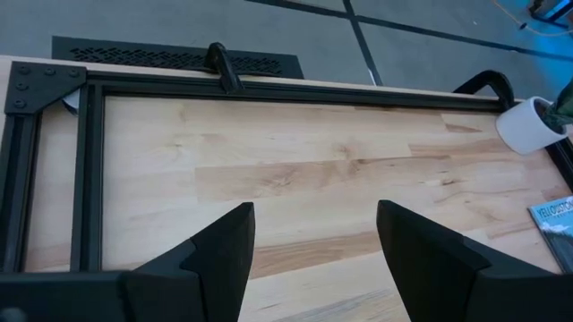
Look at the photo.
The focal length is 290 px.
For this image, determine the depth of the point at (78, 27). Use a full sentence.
The point at (78, 27) sits 123.5 cm from the camera.
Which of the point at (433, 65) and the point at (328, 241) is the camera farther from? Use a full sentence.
In this photo, of the point at (433, 65) and the point at (328, 241), the more distant one is the point at (433, 65).
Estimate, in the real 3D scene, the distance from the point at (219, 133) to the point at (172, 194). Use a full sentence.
The actual distance between the point at (219, 133) and the point at (172, 194) is close to 9.5 cm.
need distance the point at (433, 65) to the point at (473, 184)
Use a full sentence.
As the crow flies, the point at (433, 65) to the point at (473, 184) is 212.8 cm.
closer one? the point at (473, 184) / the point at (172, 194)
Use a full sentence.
In this photo, of the point at (473, 184) and the point at (172, 194), the one closer to the camera is the point at (172, 194).
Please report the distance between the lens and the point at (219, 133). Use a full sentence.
In this image, the depth of the point at (219, 133) is roughly 36.0 cm.
